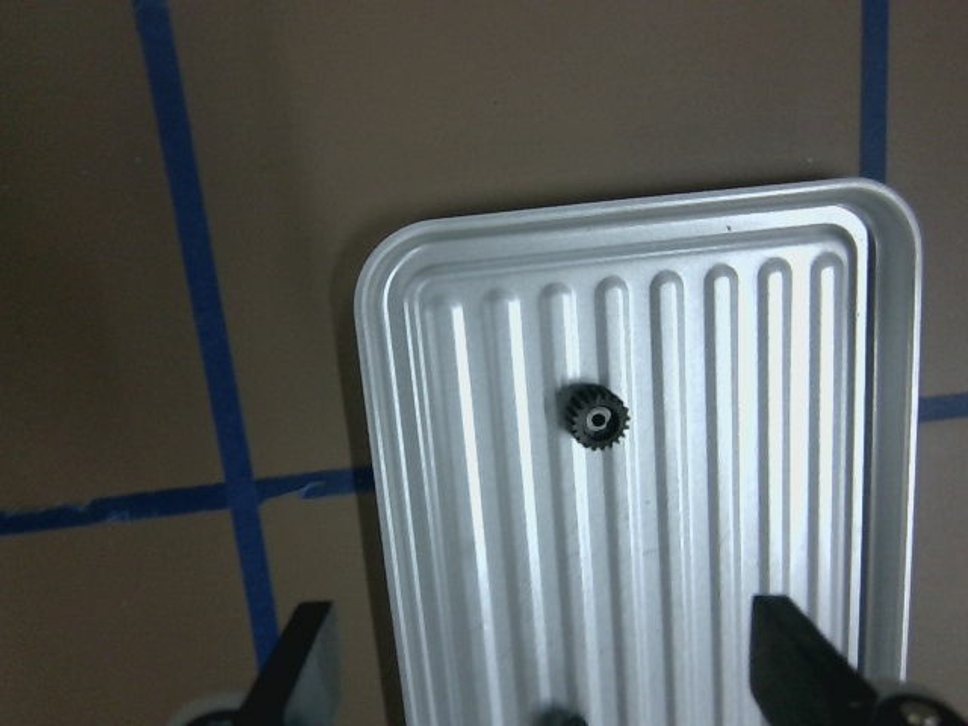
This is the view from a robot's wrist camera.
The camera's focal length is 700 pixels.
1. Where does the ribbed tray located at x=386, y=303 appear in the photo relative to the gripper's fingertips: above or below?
above
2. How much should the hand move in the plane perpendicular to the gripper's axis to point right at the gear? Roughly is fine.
right 3 cm, up 3 cm
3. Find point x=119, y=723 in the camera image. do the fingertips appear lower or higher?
higher
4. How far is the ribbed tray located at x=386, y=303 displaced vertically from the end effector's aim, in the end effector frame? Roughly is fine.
up 7 cm
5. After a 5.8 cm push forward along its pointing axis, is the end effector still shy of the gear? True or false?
true
